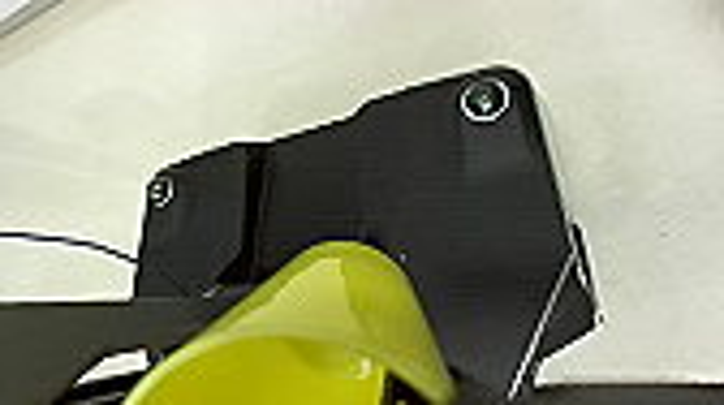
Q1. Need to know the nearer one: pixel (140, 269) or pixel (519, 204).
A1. Pixel (519, 204).

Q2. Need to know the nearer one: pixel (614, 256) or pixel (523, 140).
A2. Pixel (523, 140).

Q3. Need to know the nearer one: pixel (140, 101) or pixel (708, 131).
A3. Pixel (708, 131).

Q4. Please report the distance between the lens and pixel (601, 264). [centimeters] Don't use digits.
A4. Sixty-three centimetres.

